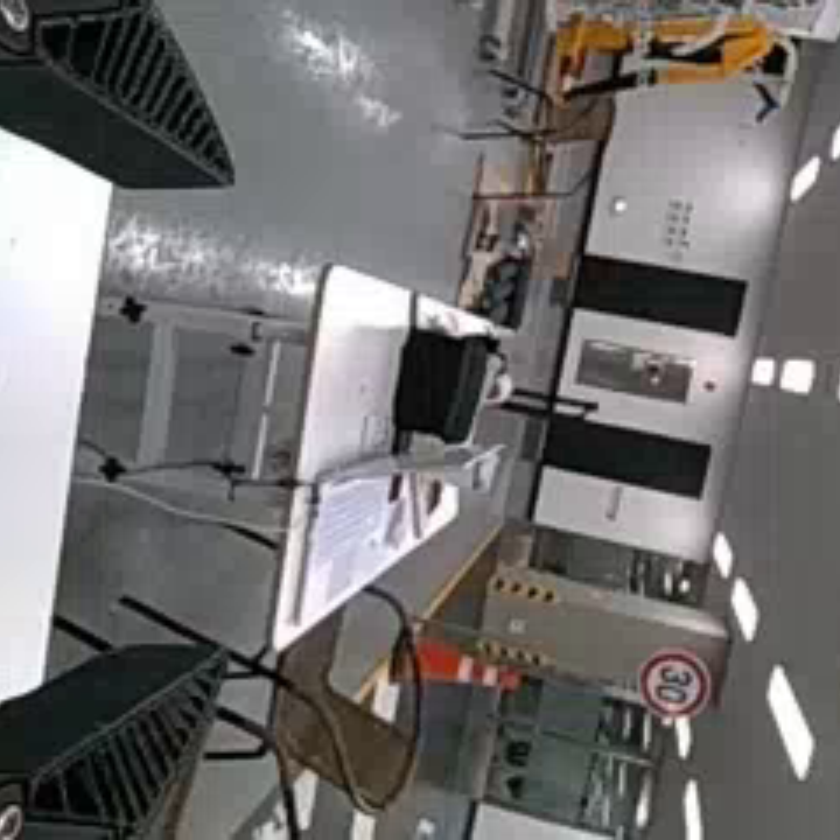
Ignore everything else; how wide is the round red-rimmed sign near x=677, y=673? I'd estimate 42.0cm.
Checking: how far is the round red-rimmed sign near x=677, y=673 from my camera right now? Approximately 482.2cm.
